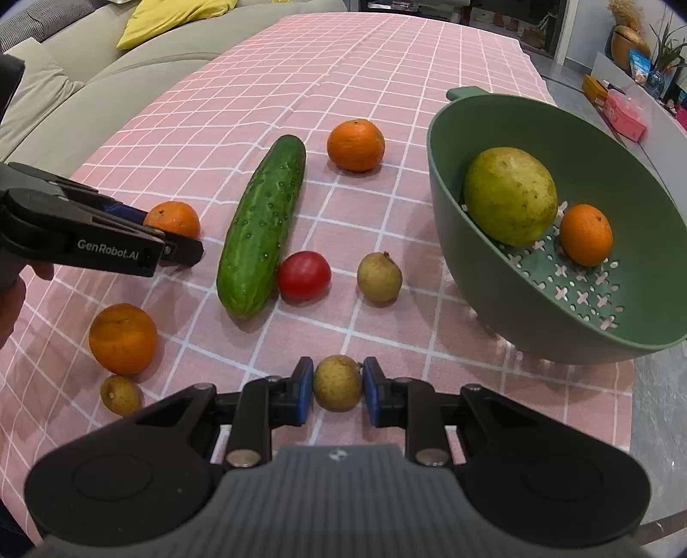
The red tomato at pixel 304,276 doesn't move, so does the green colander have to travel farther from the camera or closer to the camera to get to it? farther
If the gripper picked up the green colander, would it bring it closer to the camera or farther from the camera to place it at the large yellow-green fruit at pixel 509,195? farther
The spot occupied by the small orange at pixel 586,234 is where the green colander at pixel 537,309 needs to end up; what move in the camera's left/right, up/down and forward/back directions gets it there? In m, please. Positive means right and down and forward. (0.097, -0.046, 0.067)
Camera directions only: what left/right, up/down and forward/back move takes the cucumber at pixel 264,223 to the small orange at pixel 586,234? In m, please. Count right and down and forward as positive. (0.217, 0.000, -0.009)
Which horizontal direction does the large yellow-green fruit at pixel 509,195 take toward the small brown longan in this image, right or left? left
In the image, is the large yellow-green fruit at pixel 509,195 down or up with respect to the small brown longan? up
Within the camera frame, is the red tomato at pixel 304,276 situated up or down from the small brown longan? up
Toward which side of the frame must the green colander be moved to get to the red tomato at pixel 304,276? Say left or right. left
